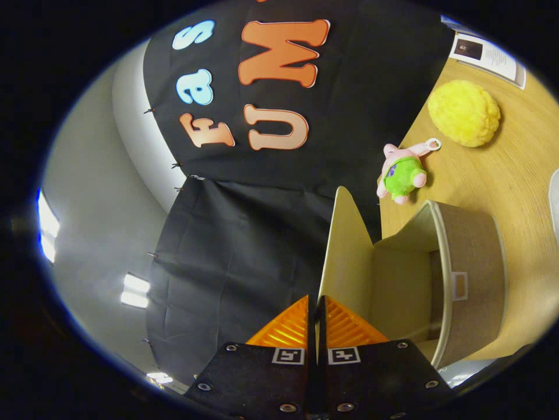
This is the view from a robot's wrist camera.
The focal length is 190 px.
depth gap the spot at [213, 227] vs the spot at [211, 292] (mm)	232
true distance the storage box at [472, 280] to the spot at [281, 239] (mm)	886
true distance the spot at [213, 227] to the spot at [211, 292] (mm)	412
